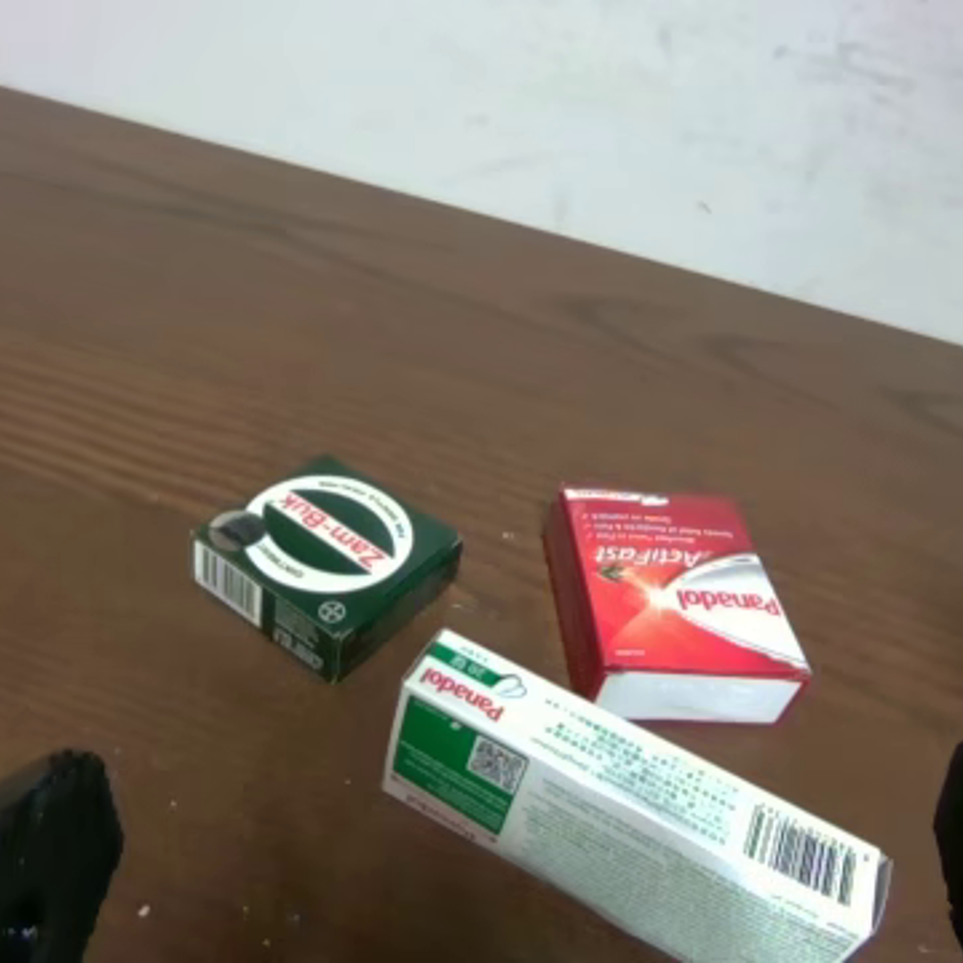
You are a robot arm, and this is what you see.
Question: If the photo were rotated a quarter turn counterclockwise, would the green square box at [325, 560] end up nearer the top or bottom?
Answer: bottom

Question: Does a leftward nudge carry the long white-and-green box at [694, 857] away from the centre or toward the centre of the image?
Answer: toward the centre

